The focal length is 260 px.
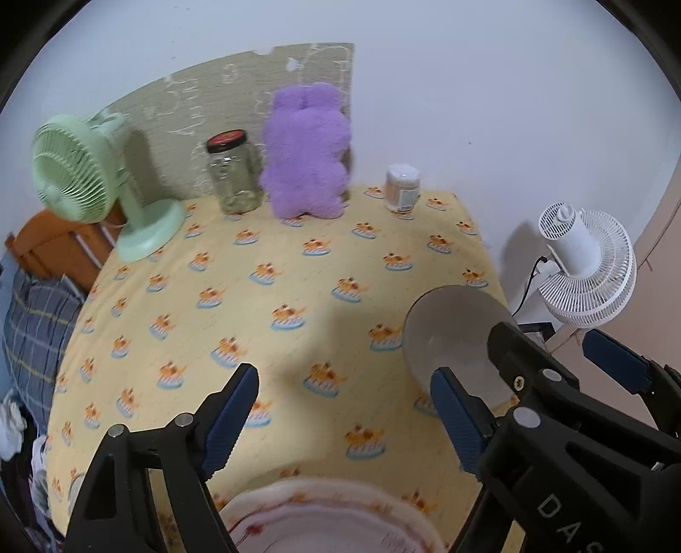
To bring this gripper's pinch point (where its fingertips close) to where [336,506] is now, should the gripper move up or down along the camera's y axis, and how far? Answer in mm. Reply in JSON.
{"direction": "down", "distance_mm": 121}

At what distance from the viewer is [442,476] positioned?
196 millimetres

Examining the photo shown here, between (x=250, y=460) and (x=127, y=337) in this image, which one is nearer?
(x=250, y=460)

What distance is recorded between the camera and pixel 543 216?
39.8 cm

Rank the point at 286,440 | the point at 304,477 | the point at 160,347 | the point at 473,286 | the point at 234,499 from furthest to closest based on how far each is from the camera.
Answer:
the point at 473,286
the point at 160,347
the point at 286,440
the point at 304,477
the point at 234,499

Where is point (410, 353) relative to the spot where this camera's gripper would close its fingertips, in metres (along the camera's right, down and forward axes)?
(0.055, 0.012, 0.077)

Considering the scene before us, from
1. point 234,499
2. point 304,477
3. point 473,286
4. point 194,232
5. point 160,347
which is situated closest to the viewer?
point 234,499

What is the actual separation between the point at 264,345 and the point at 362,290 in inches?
5.34

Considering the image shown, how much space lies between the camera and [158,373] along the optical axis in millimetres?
251

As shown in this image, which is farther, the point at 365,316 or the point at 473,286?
the point at 473,286

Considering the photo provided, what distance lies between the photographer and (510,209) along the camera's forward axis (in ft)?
1.659

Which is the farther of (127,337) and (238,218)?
(238,218)

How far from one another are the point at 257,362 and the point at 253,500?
0.484ft

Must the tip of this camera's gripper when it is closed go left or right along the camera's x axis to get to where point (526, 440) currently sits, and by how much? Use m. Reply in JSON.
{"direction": "right", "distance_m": 0.040}

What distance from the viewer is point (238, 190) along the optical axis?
0.379m

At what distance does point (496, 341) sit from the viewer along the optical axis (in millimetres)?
97

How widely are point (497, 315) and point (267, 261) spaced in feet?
0.974

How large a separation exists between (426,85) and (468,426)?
466 millimetres

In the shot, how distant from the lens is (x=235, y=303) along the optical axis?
311 millimetres

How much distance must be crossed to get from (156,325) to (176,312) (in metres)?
0.036

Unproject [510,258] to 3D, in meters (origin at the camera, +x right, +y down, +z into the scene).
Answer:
(0.481, -0.111, 0.636)

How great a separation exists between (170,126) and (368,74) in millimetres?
367

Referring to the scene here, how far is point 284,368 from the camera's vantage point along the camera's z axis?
0.867 feet

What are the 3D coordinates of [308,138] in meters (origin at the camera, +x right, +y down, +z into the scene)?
(-0.049, -0.222, 0.316)

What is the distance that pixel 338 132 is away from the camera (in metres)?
0.321

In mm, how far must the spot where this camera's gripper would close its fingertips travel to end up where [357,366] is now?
142

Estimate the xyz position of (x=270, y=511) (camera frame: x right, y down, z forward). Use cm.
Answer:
(-5.5, 16.2, 14.3)
